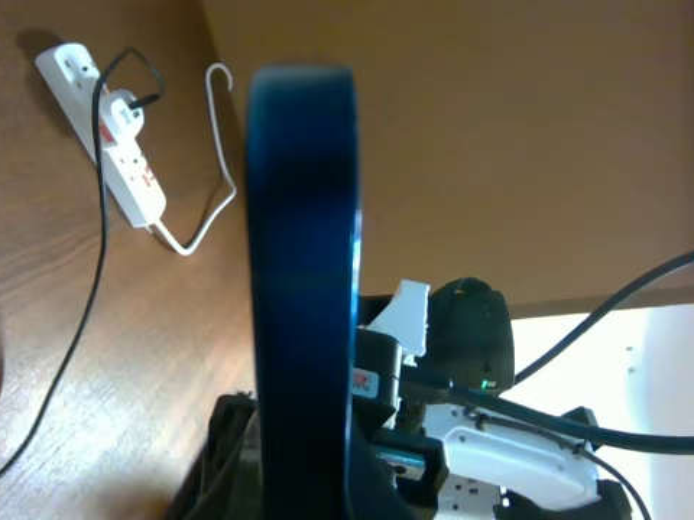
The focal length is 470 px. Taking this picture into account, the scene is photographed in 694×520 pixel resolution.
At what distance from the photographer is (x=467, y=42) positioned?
2.653 feet

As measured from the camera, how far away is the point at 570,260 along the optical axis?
890 millimetres

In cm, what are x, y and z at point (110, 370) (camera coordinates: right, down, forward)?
(-24.6, 11.5, 46.7)

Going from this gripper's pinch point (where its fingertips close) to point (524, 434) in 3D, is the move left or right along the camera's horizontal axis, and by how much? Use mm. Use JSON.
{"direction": "right", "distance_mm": 140}

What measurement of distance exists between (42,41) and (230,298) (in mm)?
440

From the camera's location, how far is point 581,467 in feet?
1.211

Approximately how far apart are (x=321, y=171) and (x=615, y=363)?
309.7 centimetres

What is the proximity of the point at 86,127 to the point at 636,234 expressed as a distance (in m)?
0.876

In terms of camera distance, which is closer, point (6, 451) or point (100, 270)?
point (6, 451)

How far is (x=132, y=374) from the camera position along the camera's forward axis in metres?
0.500

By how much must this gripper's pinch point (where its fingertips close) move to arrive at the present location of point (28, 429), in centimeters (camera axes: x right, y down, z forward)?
(-25.5, 10.7, 27.0)

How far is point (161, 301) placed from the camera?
0.573 meters

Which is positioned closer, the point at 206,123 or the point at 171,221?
the point at 171,221

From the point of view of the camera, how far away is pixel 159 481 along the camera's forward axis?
51.5 cm

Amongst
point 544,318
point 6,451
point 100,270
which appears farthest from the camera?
point 544,318

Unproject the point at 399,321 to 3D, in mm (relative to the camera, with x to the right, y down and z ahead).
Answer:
(18, 22, 167)

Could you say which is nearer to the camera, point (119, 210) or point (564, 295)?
point (119, 210)

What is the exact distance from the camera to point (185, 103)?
2.374 feet

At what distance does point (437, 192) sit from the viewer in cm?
89.0

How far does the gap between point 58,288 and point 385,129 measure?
0.626 meters

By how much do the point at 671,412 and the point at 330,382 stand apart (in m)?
3.115

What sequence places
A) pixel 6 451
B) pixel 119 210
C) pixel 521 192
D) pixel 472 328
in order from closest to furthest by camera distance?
pixel 472 328, pixel 6 451, pixel 119 210, pixel 521 192

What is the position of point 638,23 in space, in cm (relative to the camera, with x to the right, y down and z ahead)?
(45.3, -37.0, 76.8)

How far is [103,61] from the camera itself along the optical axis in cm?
54.1

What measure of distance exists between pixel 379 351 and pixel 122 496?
43.9cm

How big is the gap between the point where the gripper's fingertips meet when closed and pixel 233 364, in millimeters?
672

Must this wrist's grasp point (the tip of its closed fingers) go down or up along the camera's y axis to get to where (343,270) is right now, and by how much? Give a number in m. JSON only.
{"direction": "up", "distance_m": 0.033}
